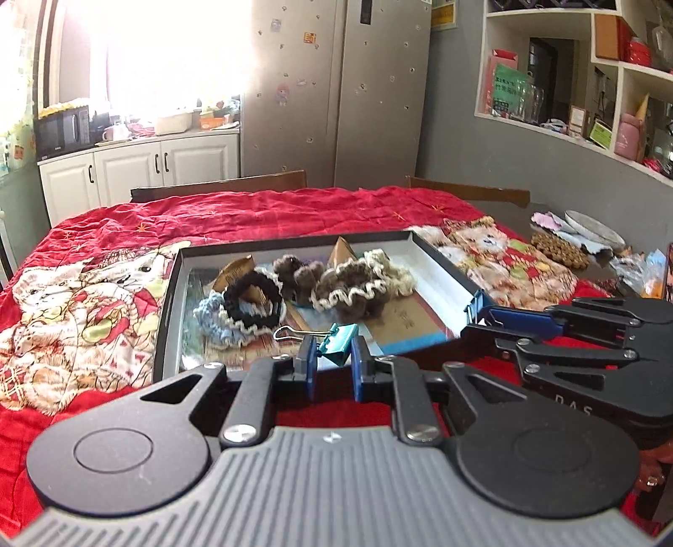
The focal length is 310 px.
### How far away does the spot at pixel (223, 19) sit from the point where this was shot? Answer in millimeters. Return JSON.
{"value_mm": 1527}

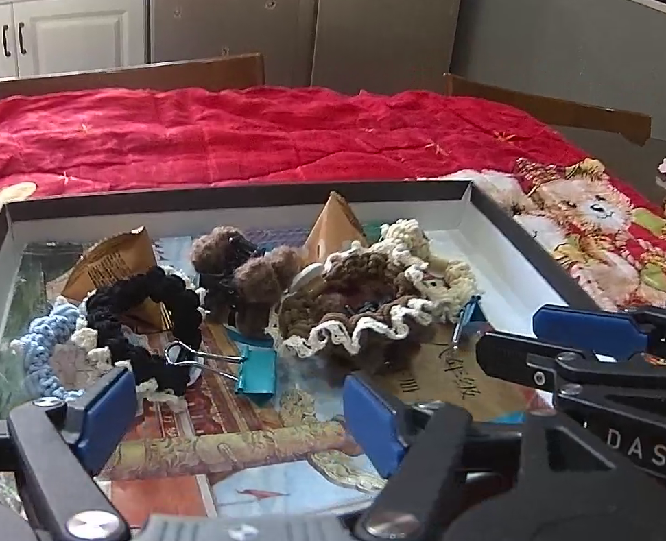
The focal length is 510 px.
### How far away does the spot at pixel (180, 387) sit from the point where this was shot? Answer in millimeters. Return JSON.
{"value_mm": 206}

